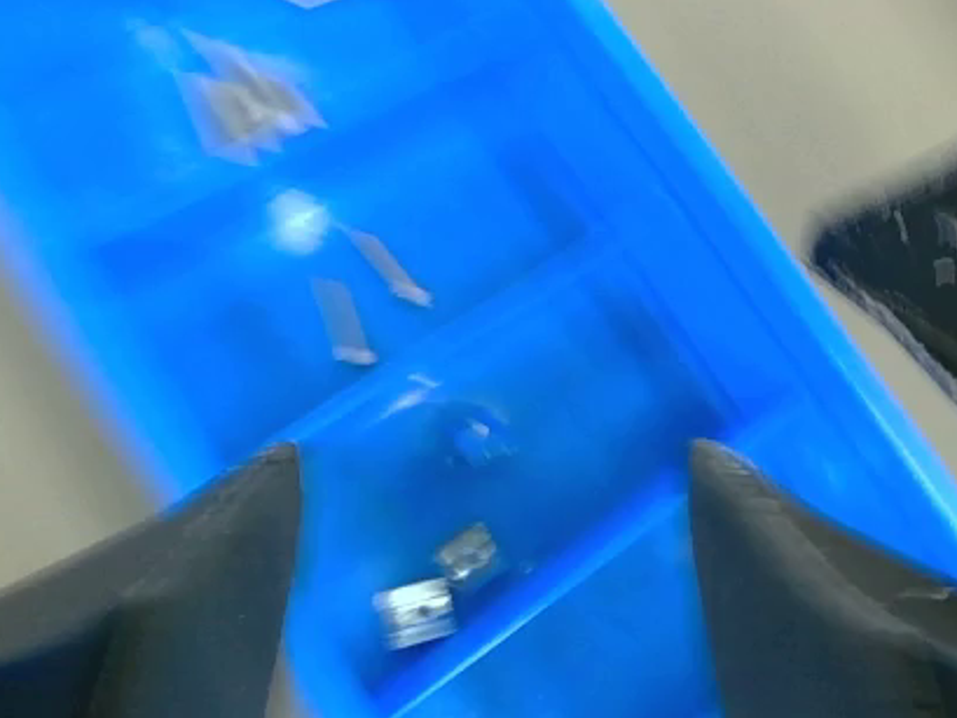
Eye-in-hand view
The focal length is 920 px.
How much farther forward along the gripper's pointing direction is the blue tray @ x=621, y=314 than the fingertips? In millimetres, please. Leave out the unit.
164
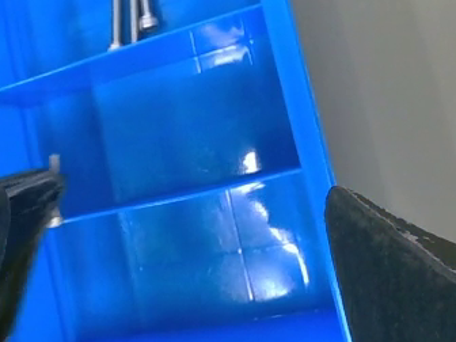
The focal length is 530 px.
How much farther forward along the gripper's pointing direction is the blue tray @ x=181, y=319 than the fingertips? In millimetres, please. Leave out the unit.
37
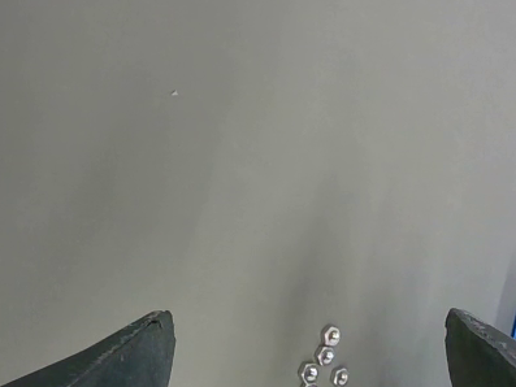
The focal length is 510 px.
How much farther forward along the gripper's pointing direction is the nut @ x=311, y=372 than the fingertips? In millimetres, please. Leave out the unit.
87
